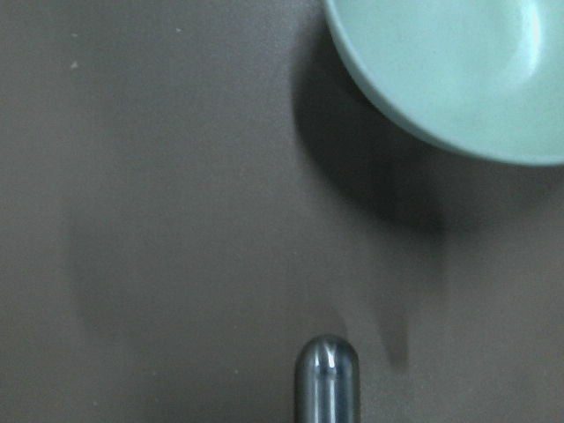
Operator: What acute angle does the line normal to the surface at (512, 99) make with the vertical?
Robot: Approx. 37°
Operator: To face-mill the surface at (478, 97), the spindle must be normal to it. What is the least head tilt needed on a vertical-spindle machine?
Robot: Approx. 16°
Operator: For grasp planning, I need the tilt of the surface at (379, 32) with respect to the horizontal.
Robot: Approx. 13°
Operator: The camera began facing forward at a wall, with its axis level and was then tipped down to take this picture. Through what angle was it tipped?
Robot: Approx. 89°
